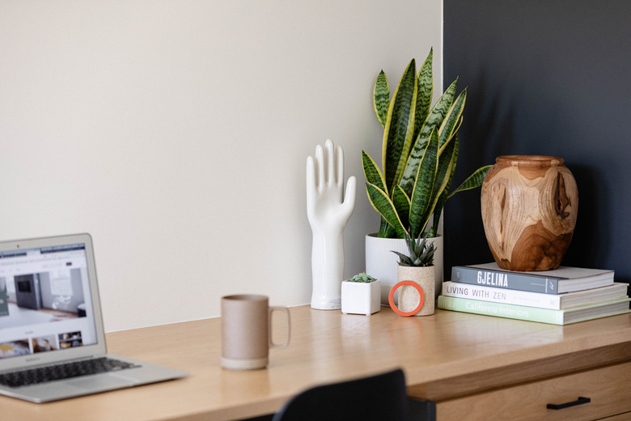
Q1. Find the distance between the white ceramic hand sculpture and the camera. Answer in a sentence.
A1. The distance from the camera to the white ceramic hand sculpture is 2.10 meters.

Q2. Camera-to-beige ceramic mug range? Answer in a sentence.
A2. The range from the camera to the beige ceramic mug is 1.66 meters.

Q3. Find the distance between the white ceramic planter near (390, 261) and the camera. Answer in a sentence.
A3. The z-distance from the camera to the white ceramic planter near (390, 261) is 2.11 meters.

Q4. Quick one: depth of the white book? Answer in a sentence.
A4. The picture puts the white book at a depth of 1.94 meters.

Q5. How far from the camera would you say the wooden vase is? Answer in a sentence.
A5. The wooden vase lies at roughly 1.99 meters from the camera.

